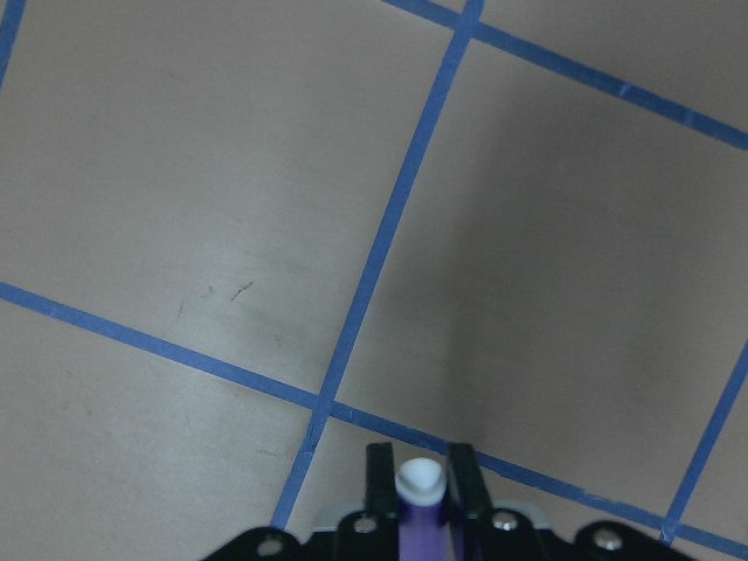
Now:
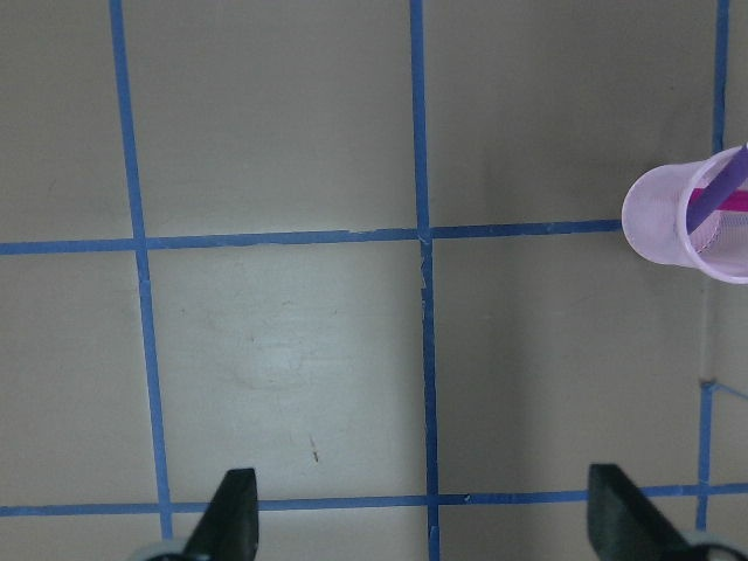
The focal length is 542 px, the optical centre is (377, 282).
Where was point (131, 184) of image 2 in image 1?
[347, 329]
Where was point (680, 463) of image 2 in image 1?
out of view
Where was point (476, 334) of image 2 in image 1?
out of view
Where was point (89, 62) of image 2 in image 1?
[364, 159]
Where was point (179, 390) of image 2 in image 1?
out of view
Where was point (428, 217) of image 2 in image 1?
[683, 512]
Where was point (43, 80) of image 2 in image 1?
[294, 154]
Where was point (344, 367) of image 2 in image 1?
out of view
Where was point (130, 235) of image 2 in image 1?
[315, 390]
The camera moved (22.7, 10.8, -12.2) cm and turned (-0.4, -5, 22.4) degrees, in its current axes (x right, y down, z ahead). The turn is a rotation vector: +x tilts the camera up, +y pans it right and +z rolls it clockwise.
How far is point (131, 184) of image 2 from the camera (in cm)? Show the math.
In image 1: (347, 329)
Lens distortion: small
Corrected for the turn = (347, 329) rotated by (0.4, 5, -22.4) degrees = (413, 324)
Disparity in x = 413 - 131 = 282 px
Pixels from centre = 413 - 377 = 36 px
Depth = (focal length * move right - pixels from centre * move ahead) / disparity = (542 * 22.7 - 36 * (-12.2)) / 282 = (12303.4 - (-439.2)) / 282 = 12742.6 / 282 = 45.2 cm
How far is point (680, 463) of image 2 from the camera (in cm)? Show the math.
In image 1: out of view, so can't triangulate
Depth by eye ~ 47.9 cm
